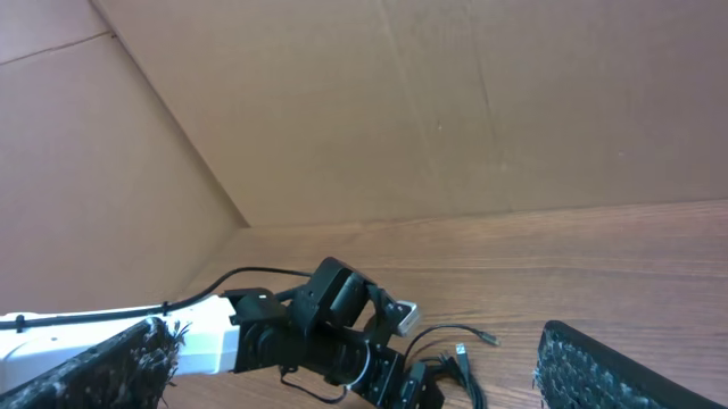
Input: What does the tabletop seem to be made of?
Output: It seems to be made of wood, or something with a wood-grain finish.
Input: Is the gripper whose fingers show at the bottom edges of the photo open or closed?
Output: It is open, with a wide gap between its two fingers.
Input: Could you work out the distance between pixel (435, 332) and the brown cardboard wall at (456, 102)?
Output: approx. 0.411 m
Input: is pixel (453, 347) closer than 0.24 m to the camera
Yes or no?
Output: no
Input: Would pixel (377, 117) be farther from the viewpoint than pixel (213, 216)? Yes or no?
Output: no
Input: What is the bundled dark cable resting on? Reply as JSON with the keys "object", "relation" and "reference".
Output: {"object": "bundled dark cable", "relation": "on", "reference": "wood-grain tabletop"}
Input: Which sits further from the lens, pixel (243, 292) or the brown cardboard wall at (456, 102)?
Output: the brown cardboard wall at (456, 102)
